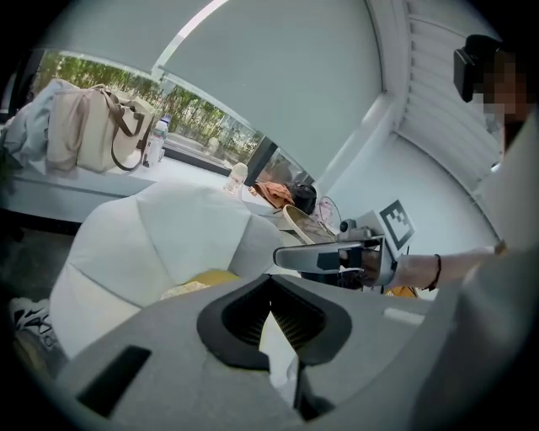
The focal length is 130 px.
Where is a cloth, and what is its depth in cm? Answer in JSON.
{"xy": [275, 194], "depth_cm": 108.6}
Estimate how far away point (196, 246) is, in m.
0.441
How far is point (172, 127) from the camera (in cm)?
69.3
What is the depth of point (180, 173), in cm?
56.5
